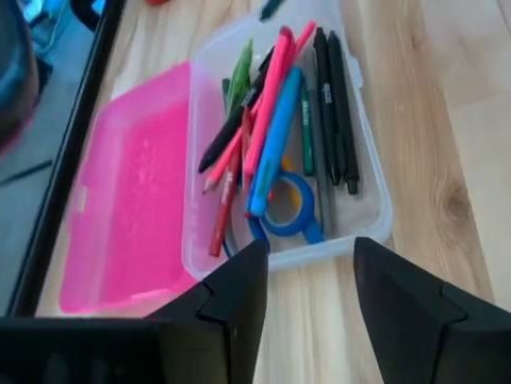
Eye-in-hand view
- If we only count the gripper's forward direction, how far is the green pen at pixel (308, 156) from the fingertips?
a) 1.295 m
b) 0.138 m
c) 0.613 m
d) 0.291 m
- b
